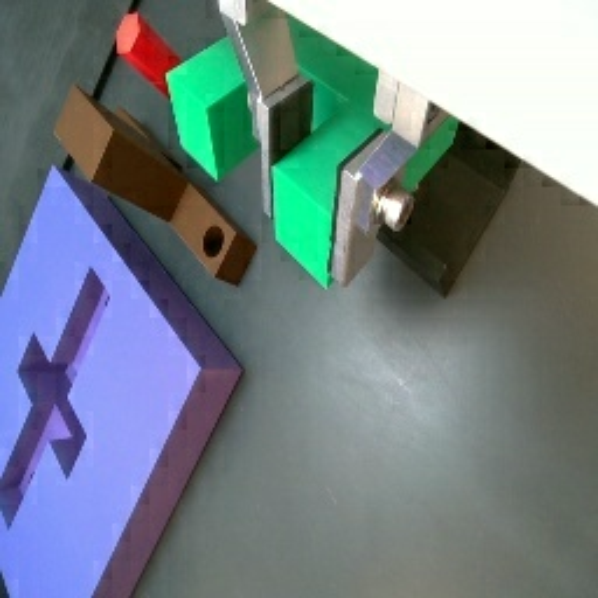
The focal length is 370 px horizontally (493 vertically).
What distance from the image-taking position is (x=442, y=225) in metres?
0.23

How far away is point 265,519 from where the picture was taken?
0.27m

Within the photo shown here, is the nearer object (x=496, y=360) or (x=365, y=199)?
(x=365, y=199)

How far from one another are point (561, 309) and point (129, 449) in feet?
0.92

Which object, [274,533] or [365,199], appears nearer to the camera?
[365,199]

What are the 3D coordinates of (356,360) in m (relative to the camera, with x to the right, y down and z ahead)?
(0.044, 0.030, 0.248)

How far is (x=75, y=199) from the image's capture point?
0.32m

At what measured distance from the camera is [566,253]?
20.2cm

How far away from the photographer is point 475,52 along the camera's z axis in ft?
0.21

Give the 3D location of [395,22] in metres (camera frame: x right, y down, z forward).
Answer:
(0.021, -0.042, 0.072)

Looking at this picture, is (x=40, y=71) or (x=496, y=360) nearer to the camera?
(x=496, y=360)

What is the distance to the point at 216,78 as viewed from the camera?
6.82 inches

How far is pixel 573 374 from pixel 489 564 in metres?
0.09

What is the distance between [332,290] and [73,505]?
232 mm

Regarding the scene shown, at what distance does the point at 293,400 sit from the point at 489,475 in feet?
0.42

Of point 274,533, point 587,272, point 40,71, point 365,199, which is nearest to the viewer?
point 365,199

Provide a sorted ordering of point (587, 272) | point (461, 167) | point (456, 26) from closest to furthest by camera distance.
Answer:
point (456, 26) → point (587, 272) → point (461, 167)

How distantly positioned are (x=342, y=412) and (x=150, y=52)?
0.22 meters

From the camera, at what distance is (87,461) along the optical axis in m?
0.28

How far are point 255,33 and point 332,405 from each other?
18.1cm

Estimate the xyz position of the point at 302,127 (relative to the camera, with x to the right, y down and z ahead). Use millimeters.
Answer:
(4, -54, 151)

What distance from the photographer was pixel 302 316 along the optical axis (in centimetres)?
26.9

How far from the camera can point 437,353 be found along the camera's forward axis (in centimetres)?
22.6
